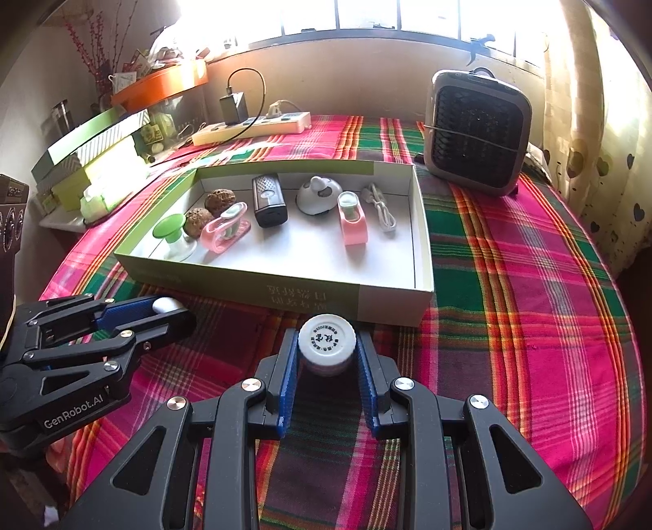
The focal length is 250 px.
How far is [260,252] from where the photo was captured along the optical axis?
0.194 m

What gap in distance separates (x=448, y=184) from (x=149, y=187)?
442 millimetres

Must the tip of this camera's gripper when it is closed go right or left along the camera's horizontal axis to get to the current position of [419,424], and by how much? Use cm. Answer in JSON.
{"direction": "right", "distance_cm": 2.6}

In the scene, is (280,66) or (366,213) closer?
(366,213)

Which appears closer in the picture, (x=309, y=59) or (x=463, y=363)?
(x=463, y=363)

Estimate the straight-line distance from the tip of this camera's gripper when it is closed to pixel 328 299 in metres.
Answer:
0.023

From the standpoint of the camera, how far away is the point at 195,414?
2.58 inches

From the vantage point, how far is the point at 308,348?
10.9 cm

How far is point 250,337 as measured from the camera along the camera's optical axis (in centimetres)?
14.7

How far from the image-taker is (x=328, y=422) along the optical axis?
111 mm

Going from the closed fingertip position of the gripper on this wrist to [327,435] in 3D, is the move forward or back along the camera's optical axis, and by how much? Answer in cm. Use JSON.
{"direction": "back", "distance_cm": 2.2}

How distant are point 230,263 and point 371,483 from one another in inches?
6.93

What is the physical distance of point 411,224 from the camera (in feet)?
0.665

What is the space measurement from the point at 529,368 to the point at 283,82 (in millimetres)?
697

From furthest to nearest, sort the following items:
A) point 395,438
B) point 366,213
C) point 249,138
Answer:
point 249,138 → point 366,213 → point 395,438

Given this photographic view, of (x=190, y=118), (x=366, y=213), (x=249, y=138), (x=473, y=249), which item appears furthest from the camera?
(x=190, y=118)

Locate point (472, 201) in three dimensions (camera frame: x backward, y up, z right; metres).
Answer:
(-0.227, 0.077, 0.158)

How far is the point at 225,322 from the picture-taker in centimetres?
15.5

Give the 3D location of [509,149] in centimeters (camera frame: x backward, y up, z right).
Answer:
(-17.7, 12.4, 18.5)

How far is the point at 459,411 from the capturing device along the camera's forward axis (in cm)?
6.5

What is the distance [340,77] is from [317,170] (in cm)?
42.3

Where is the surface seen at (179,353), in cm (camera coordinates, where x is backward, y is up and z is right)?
(-14.0, -5.3, -9.6)

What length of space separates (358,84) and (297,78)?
0.495 feet

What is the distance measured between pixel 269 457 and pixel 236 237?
0.169 meters

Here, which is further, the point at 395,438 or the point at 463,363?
the point at 463,363

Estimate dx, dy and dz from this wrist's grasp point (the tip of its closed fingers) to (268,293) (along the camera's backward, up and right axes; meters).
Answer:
(-0.014, 0.025, -0.033)

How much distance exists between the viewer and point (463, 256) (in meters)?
0.176
